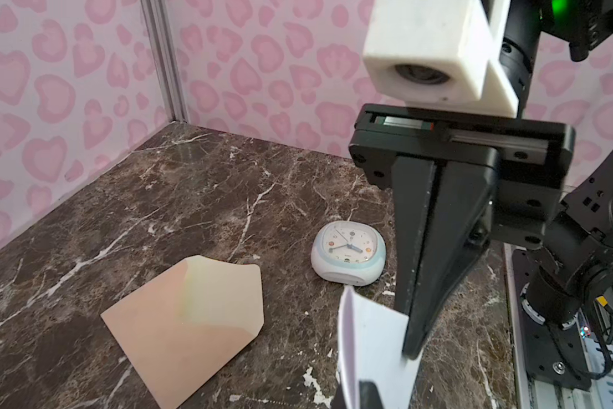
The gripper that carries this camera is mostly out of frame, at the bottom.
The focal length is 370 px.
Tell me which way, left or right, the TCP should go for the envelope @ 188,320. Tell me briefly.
Should be left.
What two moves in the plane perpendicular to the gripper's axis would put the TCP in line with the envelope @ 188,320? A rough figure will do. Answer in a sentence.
The sideways and vertical offset from the gripper's axis to the envelope @ 188,320 is 194 mm to the left and 245 mm down.
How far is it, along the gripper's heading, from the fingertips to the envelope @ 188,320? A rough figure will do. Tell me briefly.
Roughly 275 mm.
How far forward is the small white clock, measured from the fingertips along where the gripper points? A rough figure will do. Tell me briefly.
Around 355 mm forward.
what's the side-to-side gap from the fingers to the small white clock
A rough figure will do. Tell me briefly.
For the small white clock: 3 mm to the left.
